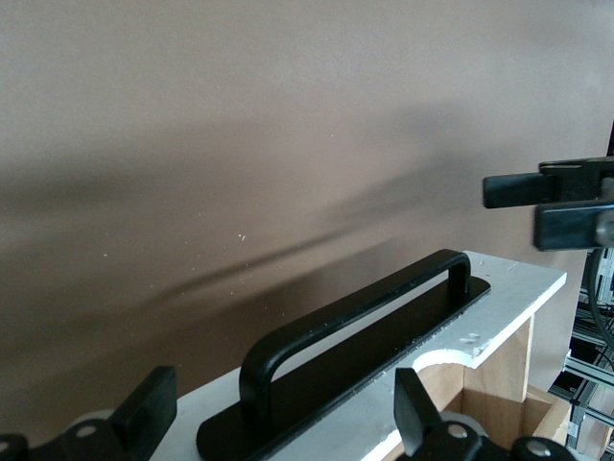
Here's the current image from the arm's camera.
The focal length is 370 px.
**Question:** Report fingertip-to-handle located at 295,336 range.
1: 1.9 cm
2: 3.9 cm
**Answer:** 1

